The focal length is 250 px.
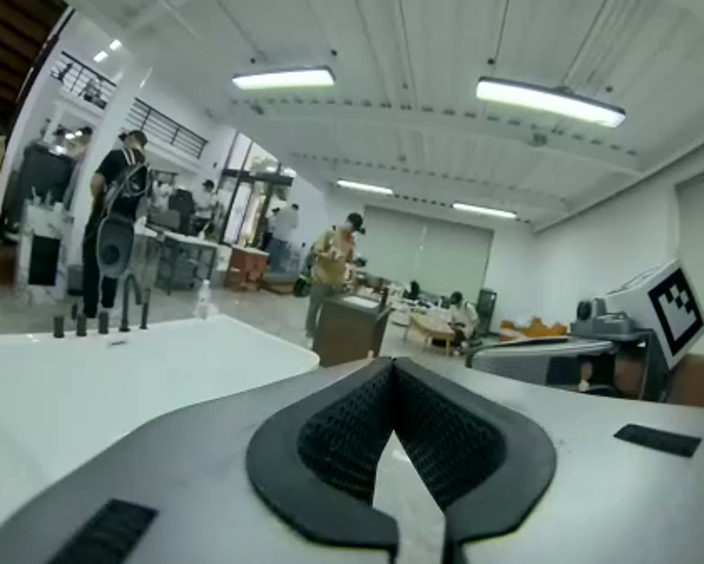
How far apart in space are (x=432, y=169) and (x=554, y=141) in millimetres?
2173

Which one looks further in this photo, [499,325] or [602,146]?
[499,325]

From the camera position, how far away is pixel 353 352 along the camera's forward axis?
2027 millimetres

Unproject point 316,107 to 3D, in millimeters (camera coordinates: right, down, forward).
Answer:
(-503, -2152, 2729)

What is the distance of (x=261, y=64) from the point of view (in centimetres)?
212.8

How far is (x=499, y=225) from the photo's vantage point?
4.492 meters

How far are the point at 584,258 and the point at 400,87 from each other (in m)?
3.623

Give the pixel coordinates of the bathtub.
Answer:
[45, 394]

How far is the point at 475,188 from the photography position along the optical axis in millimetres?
3914

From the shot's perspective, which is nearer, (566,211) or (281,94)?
(281,94)

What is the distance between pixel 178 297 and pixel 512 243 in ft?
18.890

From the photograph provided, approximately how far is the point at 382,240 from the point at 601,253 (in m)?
3.840

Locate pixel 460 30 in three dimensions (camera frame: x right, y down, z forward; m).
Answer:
(0.745, -1.811, 1.183)

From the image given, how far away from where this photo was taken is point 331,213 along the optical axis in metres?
5.111

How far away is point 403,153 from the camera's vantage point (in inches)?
139.60

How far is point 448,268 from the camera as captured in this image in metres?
4.804

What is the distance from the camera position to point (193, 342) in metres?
1.154

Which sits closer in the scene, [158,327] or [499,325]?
[158,327]
